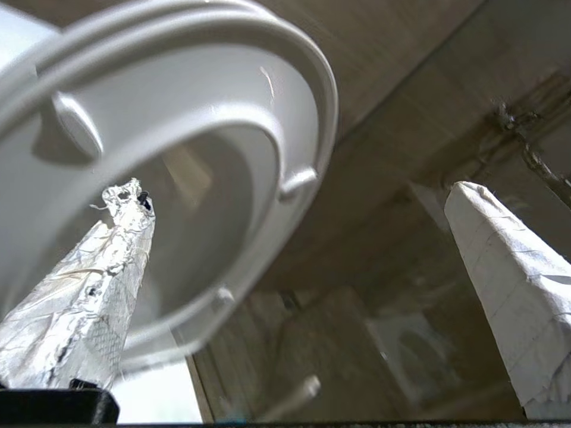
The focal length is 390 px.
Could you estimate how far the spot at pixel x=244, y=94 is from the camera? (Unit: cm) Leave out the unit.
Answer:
31
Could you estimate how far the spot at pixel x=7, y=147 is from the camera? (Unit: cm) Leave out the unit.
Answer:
23
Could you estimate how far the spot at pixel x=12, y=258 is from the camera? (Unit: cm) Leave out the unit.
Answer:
28
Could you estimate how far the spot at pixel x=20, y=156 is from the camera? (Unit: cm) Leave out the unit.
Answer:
24
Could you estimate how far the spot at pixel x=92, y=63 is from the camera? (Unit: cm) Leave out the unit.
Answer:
22
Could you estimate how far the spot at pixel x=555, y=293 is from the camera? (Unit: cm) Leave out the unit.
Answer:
9
